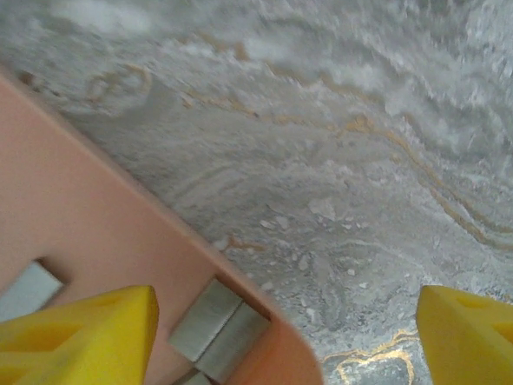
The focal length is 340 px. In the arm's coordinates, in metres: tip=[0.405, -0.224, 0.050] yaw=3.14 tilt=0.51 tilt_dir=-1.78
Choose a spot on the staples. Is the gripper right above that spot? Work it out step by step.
Staples: at (217, 328)
Spot straight below the gripper: (277, 278)
Offset right in the picture ≈ -0.022 m
Offset up in the picture ≈ -0.017 m
Picture right, in the arm's axes = (cos(yaw), sin(yaw)) = (cos(3.14), sin(3.14)) = (-1.000, 0.002)
Picture up, in the arm's axes = (-sin(yaw), cos(yaw)) = (-0.002, -1.000)
Move = offset right × picture right + offset up × picture up = -0.022 × (-1.000, 0.002) + (-0.017) × (-0.002, -1.000) = (0.022, 0.017) m
New position = tip + move = (0.405, -0.224) + (0.022, 0.017) = (0.427, -0.207) m
Length of the move = √(0.022² + 0.017²) = 0.028 m
Lined up (within 0.02 m)? 0.028 ≥ 0.02, so no
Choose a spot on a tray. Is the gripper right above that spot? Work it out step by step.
Tray: at (87, 229)
Spot straight below the gripper: (277, 278)
Offset right in the picture ≈ -0.066 m
Offset up in the picture ≈ 0.019 m
Picture right, in the arm's axes = (cos(yaw), sin(yaw)) = (cos(3.14), sin(3.14)) = (-1.000, 0.002)
Picture up, in the arm's axes = (-sin(yaw), cos(yaw)) = (-0.002, -1.000)
Move = offset right × picture right + offset up × picture up = -0.066 × (-1.000, 0.002) + 0.019 × (-0.002, -1.000) = (0.066, -0.019) m
New position = tip + move = (0.405, -0.224) + (0.066, -0.019) = (0.471, -0.243) m
Length of the move = √(0.066² + (-0.019)²) = 0.069 m
Lined up (within 0.02 m)? 0.069 ≥ 0.02, so no
